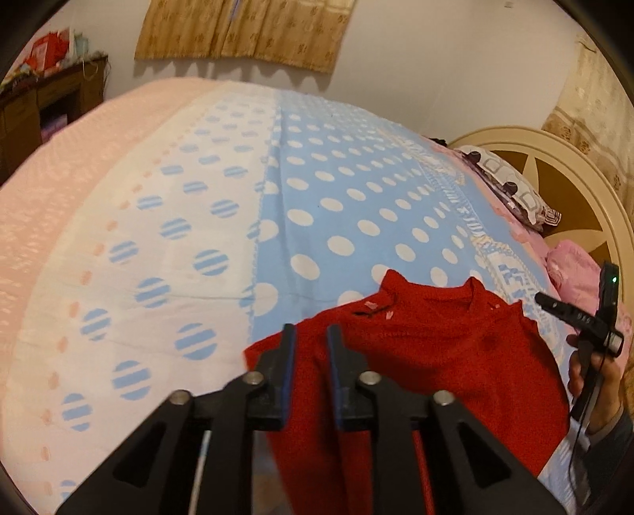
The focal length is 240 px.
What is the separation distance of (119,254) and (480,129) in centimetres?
189.0

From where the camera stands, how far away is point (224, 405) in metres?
0.061

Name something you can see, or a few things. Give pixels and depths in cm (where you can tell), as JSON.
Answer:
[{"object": "patterned pillow", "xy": [511, 185], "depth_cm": 74.7}, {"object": "headboard", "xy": [555, 178]}]

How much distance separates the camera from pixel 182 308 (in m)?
0.165

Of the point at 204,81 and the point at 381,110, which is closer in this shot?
the point at 204,81

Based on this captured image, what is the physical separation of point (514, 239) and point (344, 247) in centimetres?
63.9

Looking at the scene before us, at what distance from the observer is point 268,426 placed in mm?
62

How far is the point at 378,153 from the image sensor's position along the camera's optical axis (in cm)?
50.8

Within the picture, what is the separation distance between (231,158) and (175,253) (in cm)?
18.5

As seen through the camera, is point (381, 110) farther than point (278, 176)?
Yes

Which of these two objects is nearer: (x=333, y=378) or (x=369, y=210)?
(x=333, y=378)

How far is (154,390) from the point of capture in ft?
0.399

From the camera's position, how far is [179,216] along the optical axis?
0.715ft

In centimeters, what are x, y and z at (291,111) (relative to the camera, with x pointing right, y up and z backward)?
(-4.7, 40.2, -51.8)

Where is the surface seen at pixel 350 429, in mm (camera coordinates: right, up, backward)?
(12, -49, -63)

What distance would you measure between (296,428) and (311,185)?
0.289 m

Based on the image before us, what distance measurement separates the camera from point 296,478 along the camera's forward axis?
10.0cm

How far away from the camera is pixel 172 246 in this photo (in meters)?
0.195
